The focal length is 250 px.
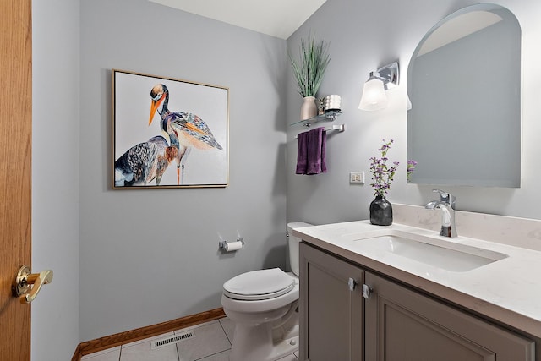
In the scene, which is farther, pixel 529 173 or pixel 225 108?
pixel 225 108

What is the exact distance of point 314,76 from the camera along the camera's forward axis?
6.21 feet

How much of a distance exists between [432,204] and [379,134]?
0.55m

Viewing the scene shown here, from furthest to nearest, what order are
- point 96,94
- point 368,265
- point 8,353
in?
point 96,94, point 368,265, point 8,353

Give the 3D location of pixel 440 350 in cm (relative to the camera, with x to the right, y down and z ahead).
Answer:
(43, 43, 62)

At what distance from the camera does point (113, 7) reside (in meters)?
1.70

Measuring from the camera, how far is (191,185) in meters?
1.92

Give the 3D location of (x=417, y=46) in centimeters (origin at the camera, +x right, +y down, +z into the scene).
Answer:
(74, -67, 123)

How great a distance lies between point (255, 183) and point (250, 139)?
1.26 ft

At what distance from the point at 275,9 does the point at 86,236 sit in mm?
2133

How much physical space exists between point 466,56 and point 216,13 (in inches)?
68.0

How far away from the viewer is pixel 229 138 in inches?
81.4

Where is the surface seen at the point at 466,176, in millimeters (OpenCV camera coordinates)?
(846, -18, 1062)

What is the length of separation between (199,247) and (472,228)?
174 cm

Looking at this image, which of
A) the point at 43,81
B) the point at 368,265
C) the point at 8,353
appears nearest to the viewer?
the point at 8,353

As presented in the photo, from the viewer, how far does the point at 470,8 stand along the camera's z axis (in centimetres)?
103

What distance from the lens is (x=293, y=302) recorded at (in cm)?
159

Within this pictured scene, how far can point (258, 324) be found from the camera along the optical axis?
58.7 inches

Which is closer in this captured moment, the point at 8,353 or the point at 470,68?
the point at 8,353

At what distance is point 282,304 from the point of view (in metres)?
1.48

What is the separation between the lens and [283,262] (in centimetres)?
234

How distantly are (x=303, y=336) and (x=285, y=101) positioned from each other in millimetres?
1876
